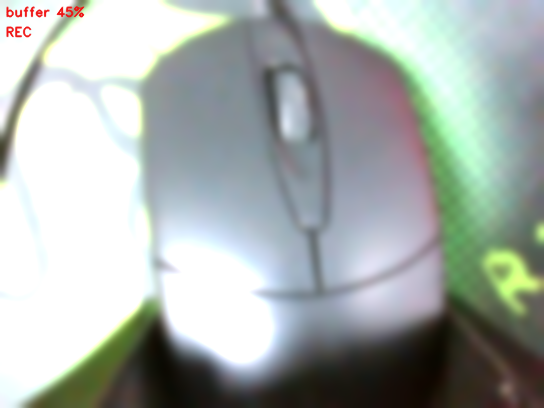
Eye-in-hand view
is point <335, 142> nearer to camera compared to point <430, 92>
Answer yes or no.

Yes.

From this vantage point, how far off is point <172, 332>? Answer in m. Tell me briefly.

Depth: 0.074 m.

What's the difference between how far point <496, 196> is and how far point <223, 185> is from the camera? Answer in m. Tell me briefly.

Around 0.038 m deeper.

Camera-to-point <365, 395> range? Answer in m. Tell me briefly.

Depth: 0.076 m.

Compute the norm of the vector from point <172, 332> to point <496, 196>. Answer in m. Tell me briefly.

Approximately 0.091 m.

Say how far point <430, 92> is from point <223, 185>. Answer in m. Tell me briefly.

0.068 m

